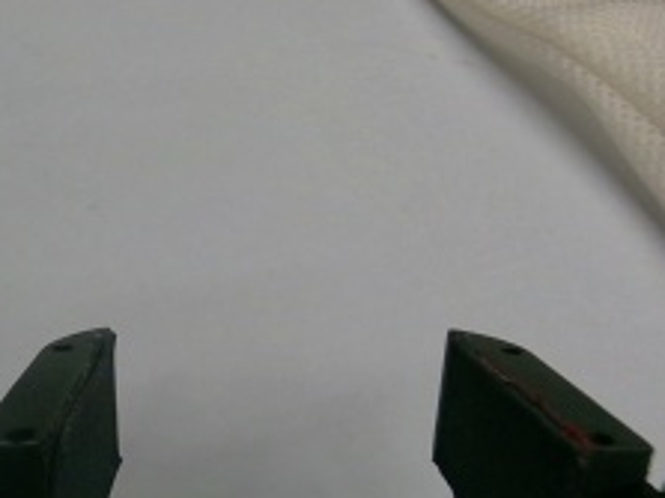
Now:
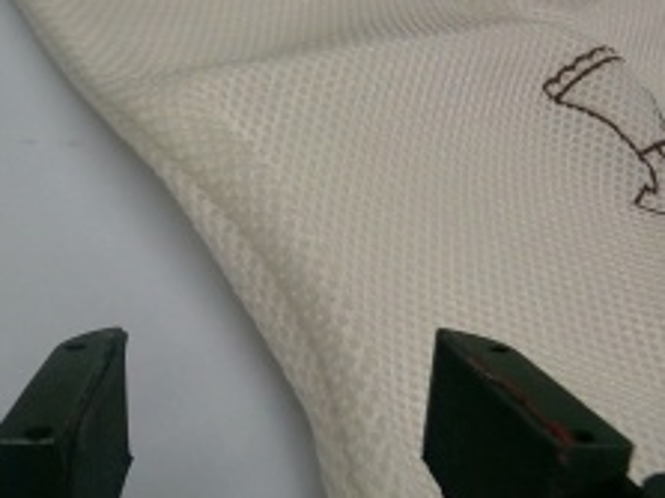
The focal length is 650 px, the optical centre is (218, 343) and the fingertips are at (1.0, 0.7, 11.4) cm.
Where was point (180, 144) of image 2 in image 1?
[595, 51]
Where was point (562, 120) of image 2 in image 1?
out of view
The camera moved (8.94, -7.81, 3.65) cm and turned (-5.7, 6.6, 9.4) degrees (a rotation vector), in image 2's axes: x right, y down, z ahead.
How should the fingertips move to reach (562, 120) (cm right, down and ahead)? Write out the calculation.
In image 1: out of view, so can't triangulate
Depth ≈ 23.0 cm
Right of the camera ≈ 12.3 cm
Down from the camera ≈ -8.0 cm
From the fingertips = (right, down, depth) - fingertips = (12.3, -8.0, 23.0) - (1.0, 0.7, 11.4) = (11.3, -8.7, 11.6) cm
If I closed now, would that point be between the fingertips? no
